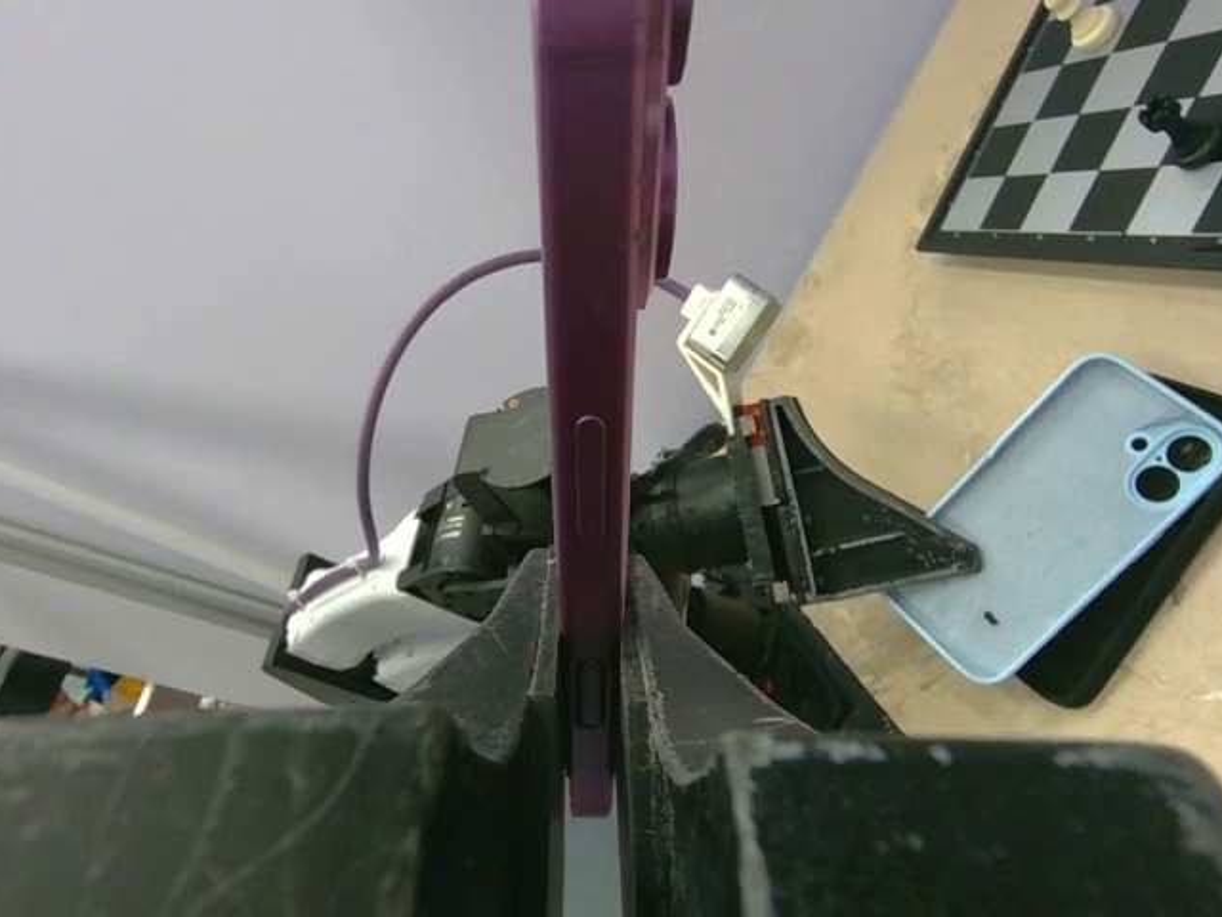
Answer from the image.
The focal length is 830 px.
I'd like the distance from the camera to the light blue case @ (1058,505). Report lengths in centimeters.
Roughly 38.5 centimeters from the viewpoint.
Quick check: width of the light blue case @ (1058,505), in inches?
Approximately 3.2 inches.
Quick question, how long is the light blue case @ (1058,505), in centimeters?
Roughly 15.5 centimeters at its longest.
